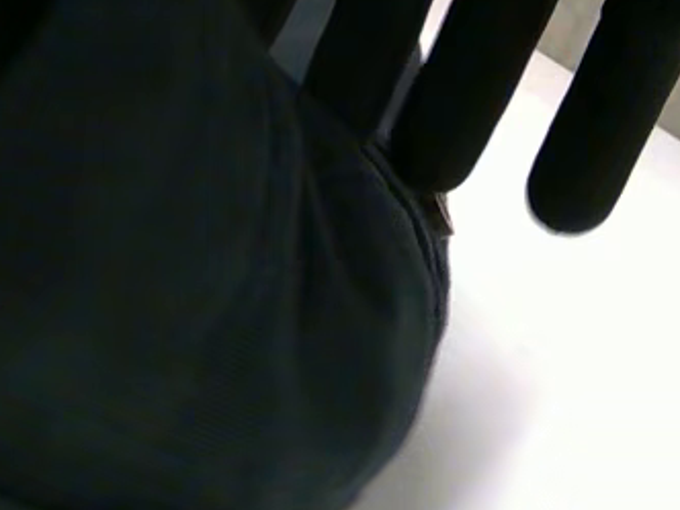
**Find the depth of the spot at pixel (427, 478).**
0.185 m

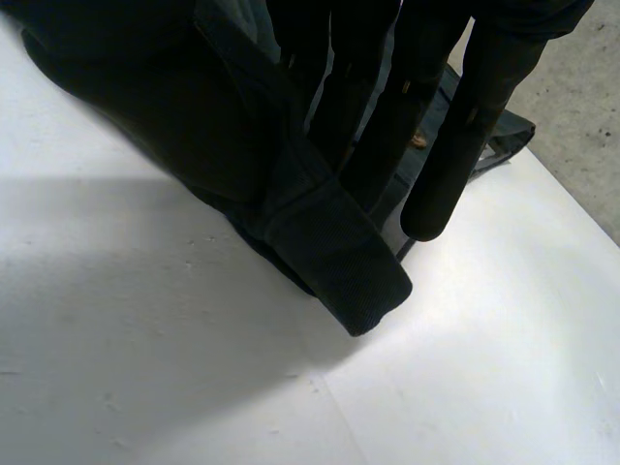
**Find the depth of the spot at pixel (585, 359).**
0.215 m

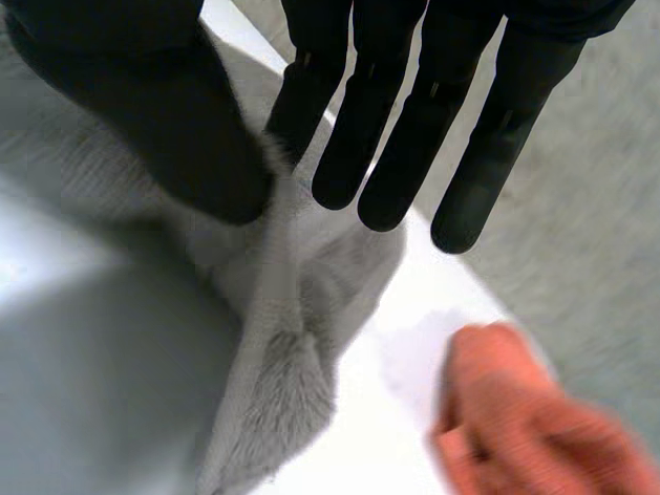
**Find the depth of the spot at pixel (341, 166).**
0.140 m

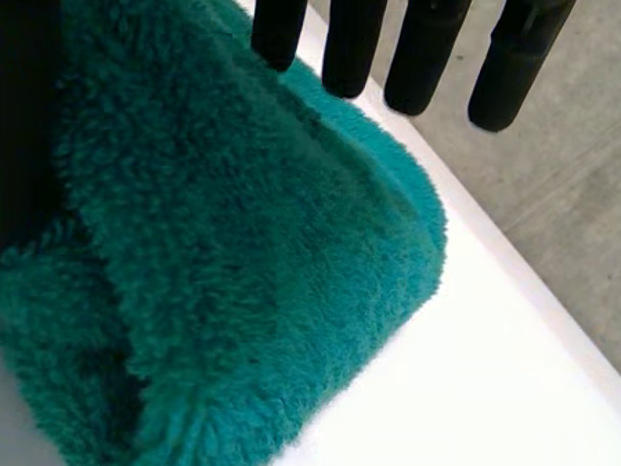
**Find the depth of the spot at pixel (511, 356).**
0.327 m

